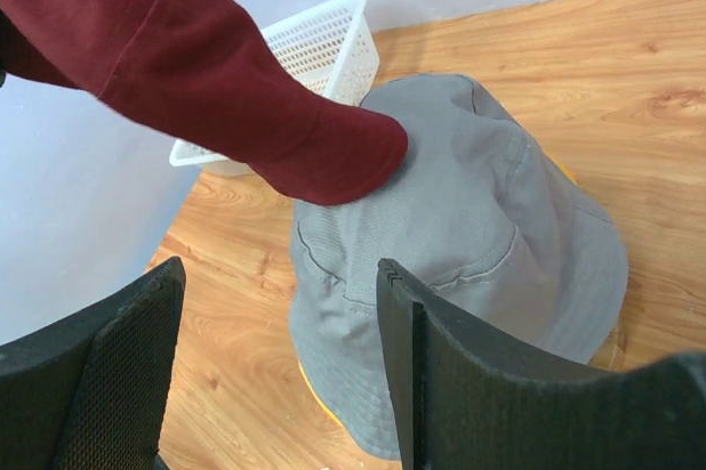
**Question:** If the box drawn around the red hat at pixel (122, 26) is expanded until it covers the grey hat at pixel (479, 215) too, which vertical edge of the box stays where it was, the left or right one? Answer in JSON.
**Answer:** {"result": "left"}

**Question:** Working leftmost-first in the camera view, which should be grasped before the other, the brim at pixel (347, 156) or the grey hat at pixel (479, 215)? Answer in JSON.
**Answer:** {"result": "the brim"}

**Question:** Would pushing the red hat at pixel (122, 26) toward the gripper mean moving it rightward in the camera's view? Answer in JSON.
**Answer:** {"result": "yes"}

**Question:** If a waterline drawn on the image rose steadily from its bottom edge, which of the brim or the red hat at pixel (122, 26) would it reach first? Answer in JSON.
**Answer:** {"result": "the brim"}

